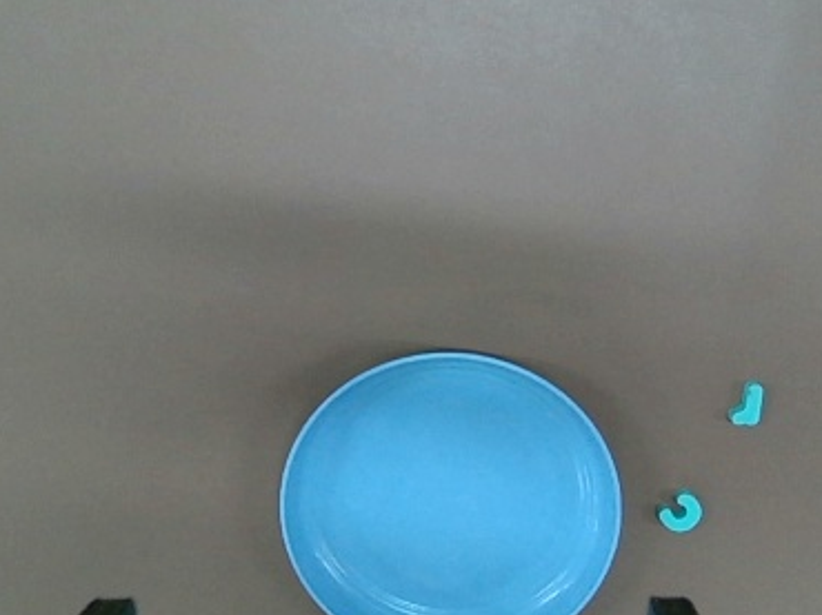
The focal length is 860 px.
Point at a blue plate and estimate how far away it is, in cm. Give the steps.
Location: (449, 493)
Edges: (281, 508), (620, 508)
Size in the image = 620 - 281 = 339 px
Physical size ≈ 19.7 cm
Distance from the camera = focal length * physical size / size in the image = 860 * 19.7 / 339 = 50.0 cm
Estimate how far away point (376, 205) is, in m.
0.483
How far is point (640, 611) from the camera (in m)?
0.535
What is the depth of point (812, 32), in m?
0.455
